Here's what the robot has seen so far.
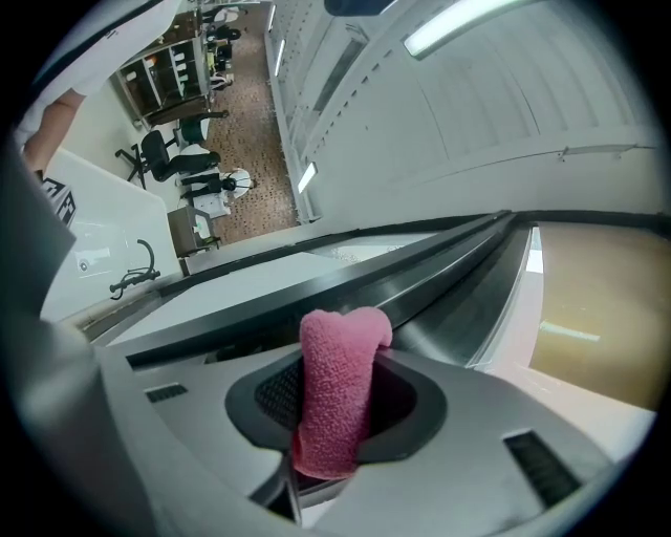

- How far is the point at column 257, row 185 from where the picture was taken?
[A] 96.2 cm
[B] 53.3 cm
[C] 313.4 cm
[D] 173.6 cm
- C
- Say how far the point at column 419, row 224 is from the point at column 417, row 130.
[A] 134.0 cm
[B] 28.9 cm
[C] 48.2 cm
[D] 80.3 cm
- D
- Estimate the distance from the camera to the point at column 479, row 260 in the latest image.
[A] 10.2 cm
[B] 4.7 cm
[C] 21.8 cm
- C
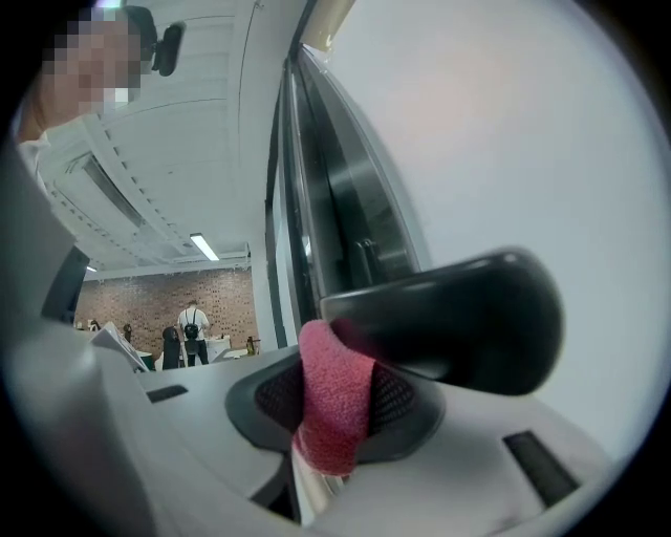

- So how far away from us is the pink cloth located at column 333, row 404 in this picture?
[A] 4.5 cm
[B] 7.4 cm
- B
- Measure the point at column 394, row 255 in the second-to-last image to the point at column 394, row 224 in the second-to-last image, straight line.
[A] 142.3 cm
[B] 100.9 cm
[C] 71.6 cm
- A
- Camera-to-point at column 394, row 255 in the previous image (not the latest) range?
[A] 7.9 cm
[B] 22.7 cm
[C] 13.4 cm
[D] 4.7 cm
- B
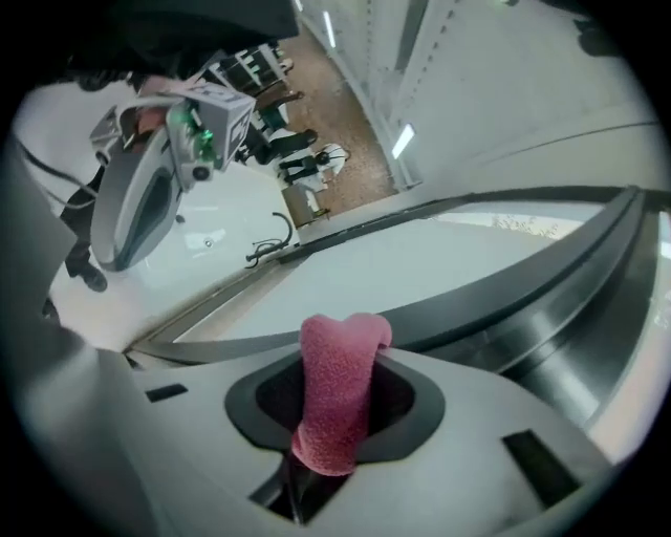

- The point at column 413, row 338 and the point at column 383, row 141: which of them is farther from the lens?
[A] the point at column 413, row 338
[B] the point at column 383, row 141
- B
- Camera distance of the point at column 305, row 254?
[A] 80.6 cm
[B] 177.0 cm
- B
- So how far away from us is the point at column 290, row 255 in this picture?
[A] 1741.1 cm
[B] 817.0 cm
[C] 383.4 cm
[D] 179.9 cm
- D
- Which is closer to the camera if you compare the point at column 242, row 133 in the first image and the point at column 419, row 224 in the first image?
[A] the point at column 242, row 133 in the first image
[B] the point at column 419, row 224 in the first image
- B
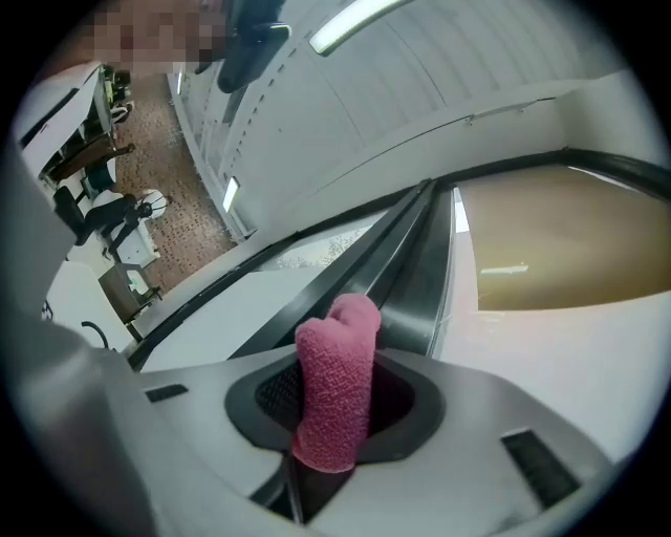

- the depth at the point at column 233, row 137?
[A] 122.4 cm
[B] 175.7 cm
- B
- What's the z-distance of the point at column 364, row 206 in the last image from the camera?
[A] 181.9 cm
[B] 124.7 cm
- B
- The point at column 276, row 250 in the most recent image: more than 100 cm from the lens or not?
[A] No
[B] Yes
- B
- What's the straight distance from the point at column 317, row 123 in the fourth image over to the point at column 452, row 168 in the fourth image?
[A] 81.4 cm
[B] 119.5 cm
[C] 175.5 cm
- B
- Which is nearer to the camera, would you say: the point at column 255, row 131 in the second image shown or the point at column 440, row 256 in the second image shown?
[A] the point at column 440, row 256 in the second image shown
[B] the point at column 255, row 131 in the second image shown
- A
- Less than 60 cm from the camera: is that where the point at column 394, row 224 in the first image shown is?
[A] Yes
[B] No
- B
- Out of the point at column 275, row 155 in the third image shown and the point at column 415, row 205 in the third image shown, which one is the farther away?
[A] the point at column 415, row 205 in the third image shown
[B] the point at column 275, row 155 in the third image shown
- A
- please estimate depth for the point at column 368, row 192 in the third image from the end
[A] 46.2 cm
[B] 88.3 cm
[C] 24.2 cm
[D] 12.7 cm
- D
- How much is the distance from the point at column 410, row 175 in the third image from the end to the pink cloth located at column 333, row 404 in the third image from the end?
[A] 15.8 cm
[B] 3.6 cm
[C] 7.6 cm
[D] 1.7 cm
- A
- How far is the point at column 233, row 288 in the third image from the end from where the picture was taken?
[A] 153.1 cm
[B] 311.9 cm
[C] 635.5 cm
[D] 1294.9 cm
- B
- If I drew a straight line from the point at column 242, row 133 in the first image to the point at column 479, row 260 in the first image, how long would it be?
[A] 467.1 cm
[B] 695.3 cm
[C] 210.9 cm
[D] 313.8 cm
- A
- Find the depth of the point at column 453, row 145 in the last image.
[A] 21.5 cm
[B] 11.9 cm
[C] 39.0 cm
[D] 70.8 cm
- D
